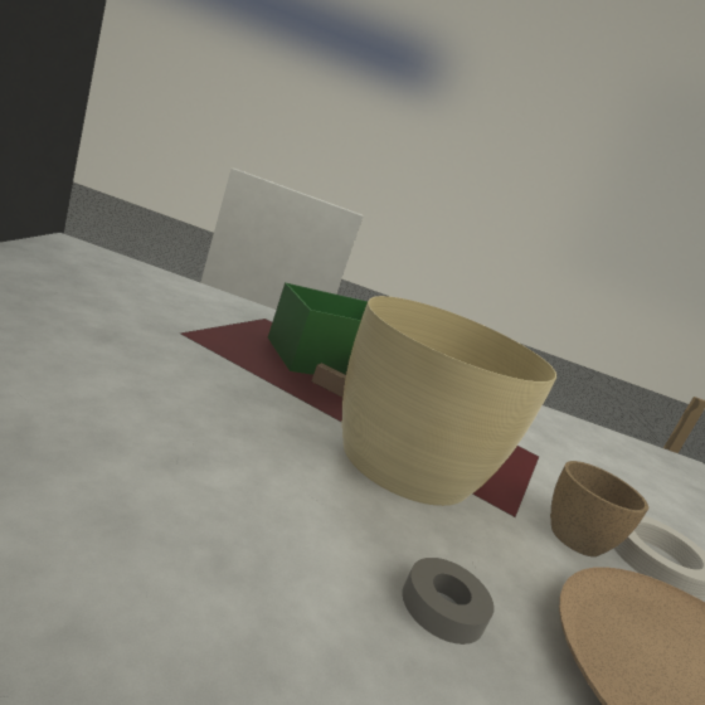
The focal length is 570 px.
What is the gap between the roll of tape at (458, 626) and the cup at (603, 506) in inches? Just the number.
6.8
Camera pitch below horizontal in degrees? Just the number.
18
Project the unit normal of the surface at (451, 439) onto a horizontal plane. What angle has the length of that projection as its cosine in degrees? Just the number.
8
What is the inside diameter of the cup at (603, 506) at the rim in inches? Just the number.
3.2
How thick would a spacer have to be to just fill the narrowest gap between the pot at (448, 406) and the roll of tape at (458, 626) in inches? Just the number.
3.7
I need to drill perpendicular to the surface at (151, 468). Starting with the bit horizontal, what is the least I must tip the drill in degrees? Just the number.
90
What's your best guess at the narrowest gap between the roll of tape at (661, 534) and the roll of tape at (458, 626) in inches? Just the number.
9.6
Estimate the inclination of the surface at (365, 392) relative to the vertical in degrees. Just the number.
7
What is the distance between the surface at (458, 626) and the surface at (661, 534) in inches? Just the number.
15.2
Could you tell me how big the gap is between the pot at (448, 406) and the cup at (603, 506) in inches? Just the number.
2.2
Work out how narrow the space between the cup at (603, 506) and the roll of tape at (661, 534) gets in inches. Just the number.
0.4
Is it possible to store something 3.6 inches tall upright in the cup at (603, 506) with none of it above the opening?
No.
